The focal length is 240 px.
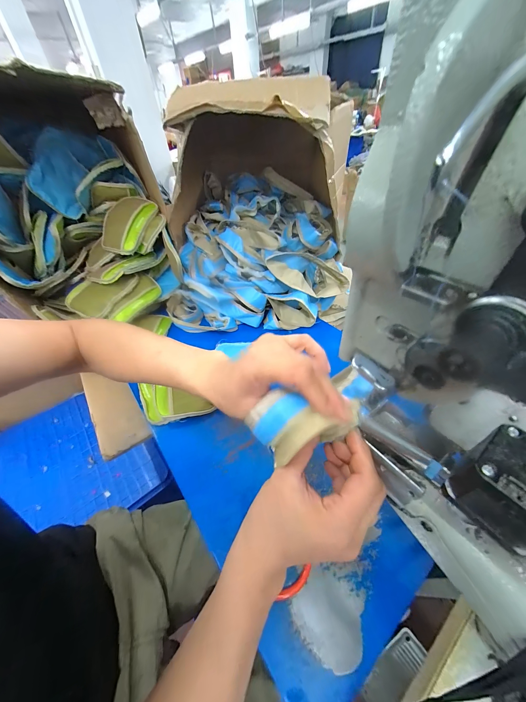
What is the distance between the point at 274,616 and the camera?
1.041 feet

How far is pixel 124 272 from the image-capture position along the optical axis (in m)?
0.69

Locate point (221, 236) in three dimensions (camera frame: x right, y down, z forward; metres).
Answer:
(-0.122, -0.332, 0.711)

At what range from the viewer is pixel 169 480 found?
76.2 cm

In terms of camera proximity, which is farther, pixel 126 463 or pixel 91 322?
pixel 126 463

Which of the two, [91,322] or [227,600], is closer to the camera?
[227,600]

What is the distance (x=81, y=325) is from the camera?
321 mm

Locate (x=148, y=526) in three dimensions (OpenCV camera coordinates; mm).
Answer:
(-208, 318, 443)

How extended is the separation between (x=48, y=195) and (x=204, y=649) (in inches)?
37.30

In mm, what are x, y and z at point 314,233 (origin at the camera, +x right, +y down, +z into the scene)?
(148, -340, 704)

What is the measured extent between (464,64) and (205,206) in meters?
0.94

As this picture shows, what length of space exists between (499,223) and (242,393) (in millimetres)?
190

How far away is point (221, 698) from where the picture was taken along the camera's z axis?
0.17 m

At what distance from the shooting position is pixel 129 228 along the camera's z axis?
2.203 feet

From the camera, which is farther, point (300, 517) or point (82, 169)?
point (82, 169)

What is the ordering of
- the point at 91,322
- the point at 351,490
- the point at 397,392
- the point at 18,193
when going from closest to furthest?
1. the point at 397,392
2. the point at 351,490
3. the point at 91,322
4. the point at 18,193

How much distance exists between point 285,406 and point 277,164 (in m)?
1.40

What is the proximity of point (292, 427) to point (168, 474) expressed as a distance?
28.81 inches

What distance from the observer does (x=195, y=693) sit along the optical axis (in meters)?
0.17

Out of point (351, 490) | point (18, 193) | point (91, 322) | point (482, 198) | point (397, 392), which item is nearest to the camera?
point (482, 198)

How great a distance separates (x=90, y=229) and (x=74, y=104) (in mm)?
290

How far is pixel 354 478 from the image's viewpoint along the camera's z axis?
19.3 centimetres

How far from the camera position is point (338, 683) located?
0.28m
